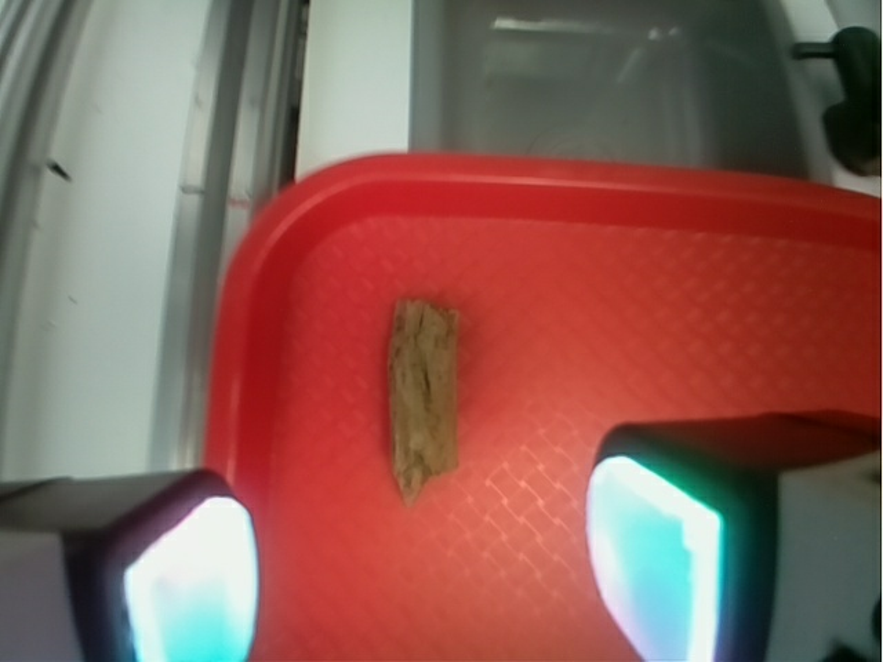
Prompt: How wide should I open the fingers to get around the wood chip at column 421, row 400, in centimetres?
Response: approx. 2.1 cm

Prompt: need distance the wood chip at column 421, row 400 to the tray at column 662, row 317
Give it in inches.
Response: approx. 3.5 in

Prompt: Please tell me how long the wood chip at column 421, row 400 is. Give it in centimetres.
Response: approx. 5.9 cm

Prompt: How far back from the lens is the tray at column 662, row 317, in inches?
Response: approx. 6.0 in

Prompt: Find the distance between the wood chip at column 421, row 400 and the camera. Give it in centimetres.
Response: approx. 13.9 cm

